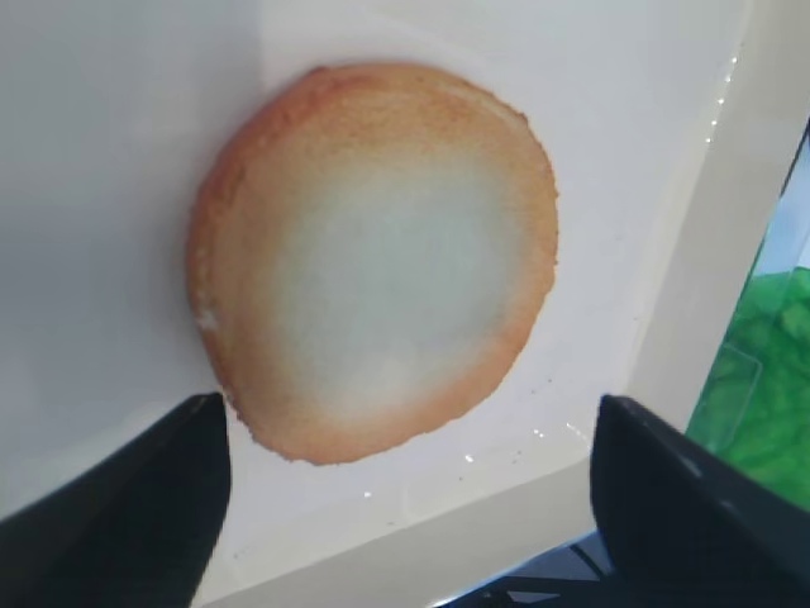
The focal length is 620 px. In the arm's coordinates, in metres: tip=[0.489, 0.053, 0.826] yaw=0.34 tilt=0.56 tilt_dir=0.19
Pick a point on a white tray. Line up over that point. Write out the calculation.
White tray: pixel (124, 95)
Spot straight below the gripper: (343, 350)
Offset right in the picture ≈ -0.034 m
Offset up in the picture ≈ 0.059 m
Picture right, in the arm's axes = (cos(yaw), sin(yaw)) = (cos(0.34), sin(0.34)) = (0.943, 0.333)
Picture up, in the arm's axes = (-sin(yaw), cos(yaw)) = (-0.333, 0.943)
Move = offset right × picture right + offset up × picture up = -0.034 × (0.943, 0.333) + 0.059 × (-0.333, 0.943) = (-0.052, 0.044) m
New position = tip + move = (0.489, 0.053) + (-0.052, 0.044) = (0.437, 0.097) m
Distance to move = √((-0.052)² + 0.044²) = 0.068 m
Already lined up (within 0.02 m)? 0.068 ≥ 0.02, so no
